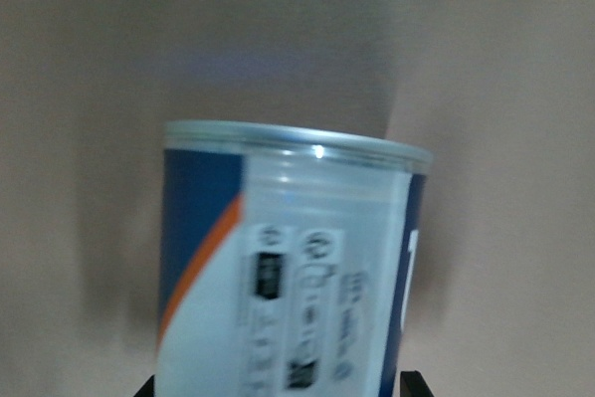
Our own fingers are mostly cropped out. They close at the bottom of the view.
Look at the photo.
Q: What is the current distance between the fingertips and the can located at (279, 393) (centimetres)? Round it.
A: 7 cm
